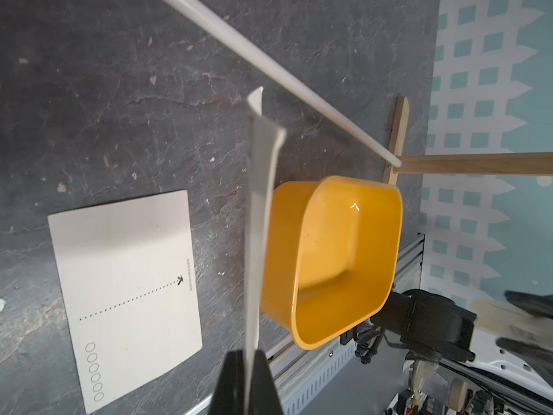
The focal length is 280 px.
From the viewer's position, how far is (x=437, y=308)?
45.3 cm

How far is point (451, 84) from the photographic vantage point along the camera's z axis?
27.07 inches

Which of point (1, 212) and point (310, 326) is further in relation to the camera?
point (310, 326)

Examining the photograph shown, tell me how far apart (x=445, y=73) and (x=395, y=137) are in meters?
0.289

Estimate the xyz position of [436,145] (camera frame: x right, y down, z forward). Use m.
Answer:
(0.371, -0.136, 0.724)

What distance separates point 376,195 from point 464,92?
0.427 metres

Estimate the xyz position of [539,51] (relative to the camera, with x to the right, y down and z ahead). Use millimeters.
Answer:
(484, -272, 593)

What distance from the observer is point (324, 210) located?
392mm

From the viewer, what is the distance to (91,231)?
0.177 meters

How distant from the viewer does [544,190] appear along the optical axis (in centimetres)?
61.8

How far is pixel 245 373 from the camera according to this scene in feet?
0.268

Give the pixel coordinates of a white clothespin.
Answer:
(535, 334)

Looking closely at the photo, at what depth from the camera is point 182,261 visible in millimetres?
235

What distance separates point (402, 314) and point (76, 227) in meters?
0.473

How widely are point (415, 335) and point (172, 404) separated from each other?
0.372 metres

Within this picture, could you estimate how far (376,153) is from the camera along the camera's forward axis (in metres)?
0.495

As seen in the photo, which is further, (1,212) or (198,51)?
(198,51)
